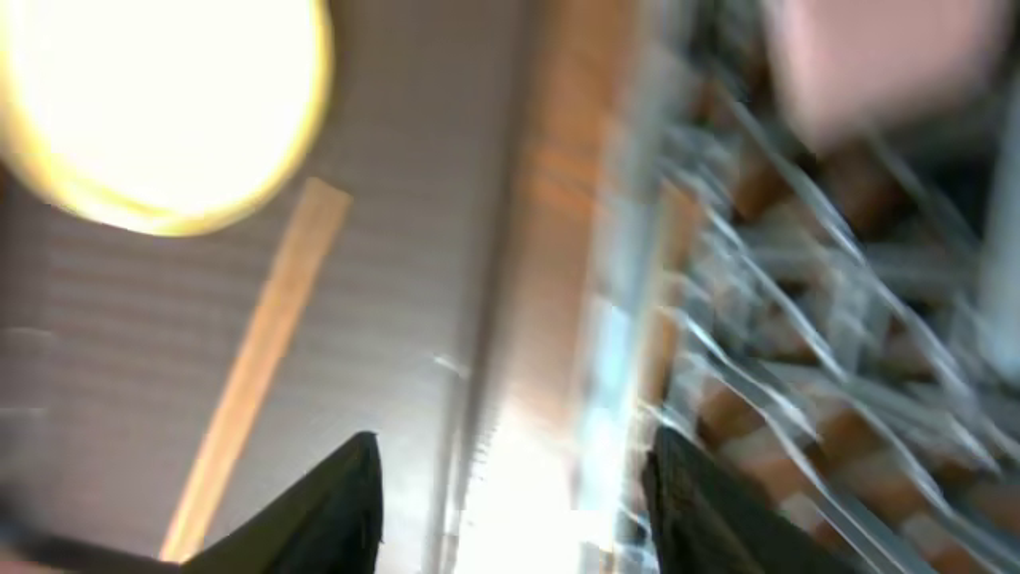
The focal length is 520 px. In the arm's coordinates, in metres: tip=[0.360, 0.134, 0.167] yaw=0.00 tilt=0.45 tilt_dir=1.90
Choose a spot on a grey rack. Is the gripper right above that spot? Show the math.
Grey rack: at (765, 273)
Going straight down, the gripper lands at: (558, 350)
Error right in the picture ≈ 0.096 m
Error up in the picture ≈ 0.040 m
Picture right, in the arm's axes = (cos(yaw), sin(yaw)) = (cos(0.00), sin(0.00)) = (1.000, 0.000)
Picture up, in the arm's axes = (-sin(yaw), cos(yaw)) = (0.000, 1.000)
Move = error right · picture right + error up · picture up = 0.096 · (1.000, 0.000) + 0.040 · (0.000, 1.000) = (0.096, 0.040) m
Target = tip + move = (0.360, 0.134) + (0.096, 0.040) = (0.456, 0.174) m
Length of the move = √(0.096² + 0.040²) = 0.104 m
Lined up (within 0.02 m)? 0.104 ≥ 0.02, so no
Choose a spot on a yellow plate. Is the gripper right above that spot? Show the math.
Yellow plate: at (160, 96)
Going straight down, the gripper lands at: (558, 350)
Error right in the picture ≈ -0.224 m
Error up in the picture ≈ 0.139 m
Picture right, in the arm's axes = (cos(yaw), sin(yaw)) = (cos(0.00), sin(0.00)) = (1.000, 0.000)
Picture up, in the arm's axes = (-sin(yaw), cos(yaw)) = (0.000, 1.000)
Move = error right · picture right + error up · picture up = -0.224 · (1.000, 0.000) + 0.139 · (0.000, 1.000) = (-0.224, 0.139) m
Target = tip + move = (0.360, 0.134) + (-0.224, 0.139) = (0.136, 0.273) m
Length of the move = √((-0.224)² + 0.139²) = 0.264 m
Lined up (within 0.02 m)? 0.264 ≥ 0.02, so no
